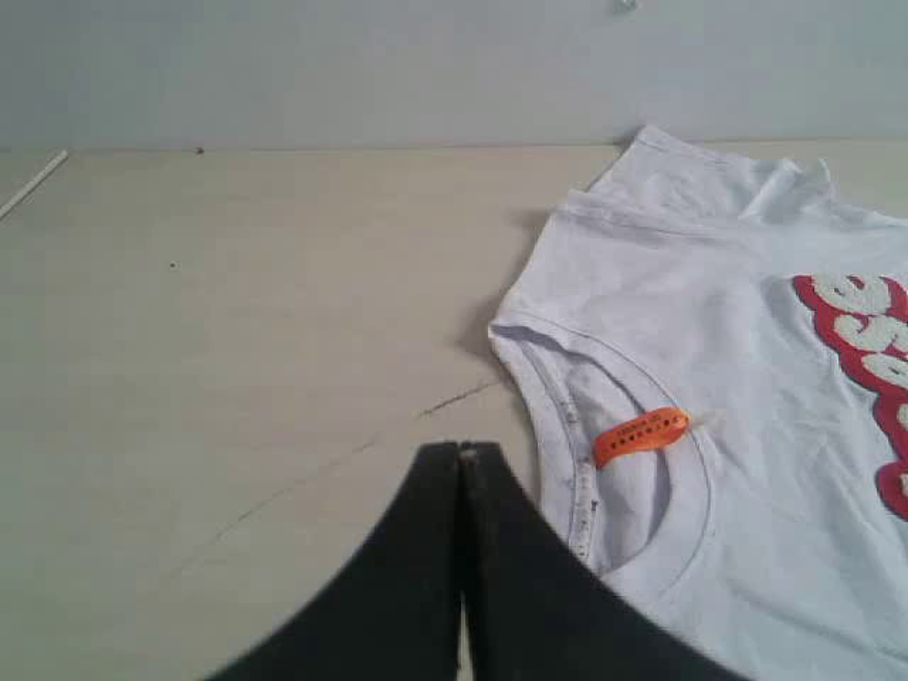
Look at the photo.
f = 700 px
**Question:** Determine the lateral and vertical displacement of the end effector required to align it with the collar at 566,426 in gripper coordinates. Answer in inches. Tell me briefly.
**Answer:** You'd move 2.3in to the right and 4.5in down.

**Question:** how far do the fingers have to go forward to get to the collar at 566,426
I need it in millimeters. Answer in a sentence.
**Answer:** Projected onto the approach axis, the distance from the fingertips to the collar at 566,426 comes to 221mm.

